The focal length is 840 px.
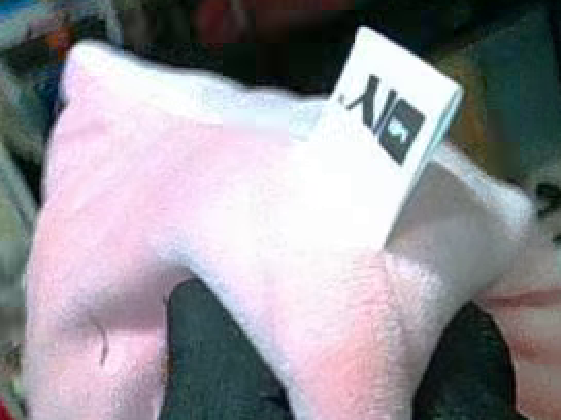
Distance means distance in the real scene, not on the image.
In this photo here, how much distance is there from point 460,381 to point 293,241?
18mm

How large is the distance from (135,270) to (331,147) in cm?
3.8

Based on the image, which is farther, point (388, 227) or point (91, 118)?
point (91, 118)

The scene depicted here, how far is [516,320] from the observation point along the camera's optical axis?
11.3cm

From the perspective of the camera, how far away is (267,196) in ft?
0.272

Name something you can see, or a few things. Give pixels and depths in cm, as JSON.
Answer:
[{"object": "white tag", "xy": [384, 130], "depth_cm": 7.6}]

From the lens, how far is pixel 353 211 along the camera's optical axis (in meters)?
0.073

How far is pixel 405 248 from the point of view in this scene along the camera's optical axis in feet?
0.235

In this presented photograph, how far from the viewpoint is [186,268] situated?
9.2 cm

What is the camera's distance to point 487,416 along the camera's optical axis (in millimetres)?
66

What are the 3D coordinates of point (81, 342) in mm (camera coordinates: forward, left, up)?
(121, 29, -19)

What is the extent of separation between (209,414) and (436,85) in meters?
0.033

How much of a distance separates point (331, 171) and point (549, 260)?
56 millimetres

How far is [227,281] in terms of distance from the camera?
7.6 centimetres

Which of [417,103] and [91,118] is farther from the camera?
[91,118]

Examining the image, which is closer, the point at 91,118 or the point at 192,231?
the point at 192,231

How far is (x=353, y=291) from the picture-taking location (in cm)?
6.7

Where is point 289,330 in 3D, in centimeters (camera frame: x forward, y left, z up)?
(6.6, -0.1, -1.0)
